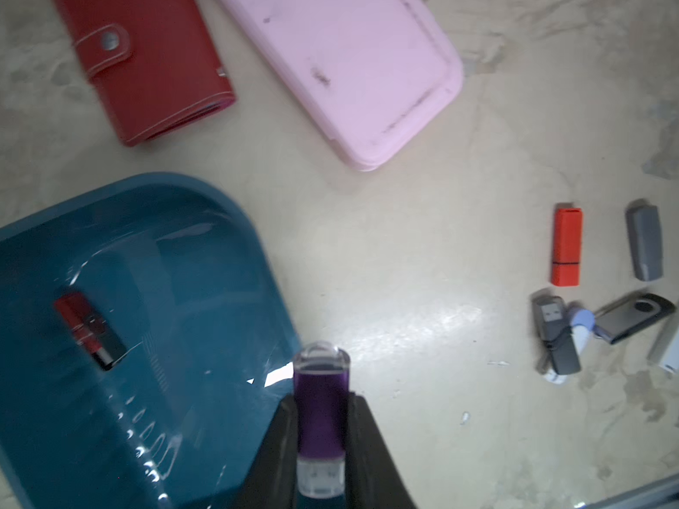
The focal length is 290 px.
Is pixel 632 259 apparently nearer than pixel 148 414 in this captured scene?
No

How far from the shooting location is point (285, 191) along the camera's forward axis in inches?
7.95

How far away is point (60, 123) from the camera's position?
0.180 m

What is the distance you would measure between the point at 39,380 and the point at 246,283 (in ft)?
0.452

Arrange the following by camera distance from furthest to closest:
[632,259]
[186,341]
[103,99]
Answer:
[632,259], [186,341], [103,99]

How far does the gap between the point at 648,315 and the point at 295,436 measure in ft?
0.986

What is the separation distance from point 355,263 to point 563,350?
0.568 ft

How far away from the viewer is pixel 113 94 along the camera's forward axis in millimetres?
166

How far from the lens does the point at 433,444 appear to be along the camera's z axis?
24.3 cm

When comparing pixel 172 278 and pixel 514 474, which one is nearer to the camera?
pixel 172 278

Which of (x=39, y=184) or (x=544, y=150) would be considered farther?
(x=544, y=150)

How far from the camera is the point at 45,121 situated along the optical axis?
179mm

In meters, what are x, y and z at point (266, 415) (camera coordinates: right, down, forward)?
(-0.056, 0.113, 0.220)

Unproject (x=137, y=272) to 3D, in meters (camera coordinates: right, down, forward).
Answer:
(-0.140, 0.012, 0.196)

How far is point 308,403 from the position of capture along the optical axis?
0.252 ft

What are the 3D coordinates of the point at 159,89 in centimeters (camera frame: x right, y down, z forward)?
(-10.8, -9.3, 16.8)

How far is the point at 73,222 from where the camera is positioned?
14.4cm

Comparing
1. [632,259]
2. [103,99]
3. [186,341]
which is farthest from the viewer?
[632,259]

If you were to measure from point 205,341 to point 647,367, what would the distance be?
1.178 feet

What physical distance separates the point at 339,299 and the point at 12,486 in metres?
0.206

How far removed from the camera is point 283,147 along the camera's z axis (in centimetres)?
19.8

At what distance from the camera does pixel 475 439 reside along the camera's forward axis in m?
0.247

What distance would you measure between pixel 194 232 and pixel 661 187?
356mm
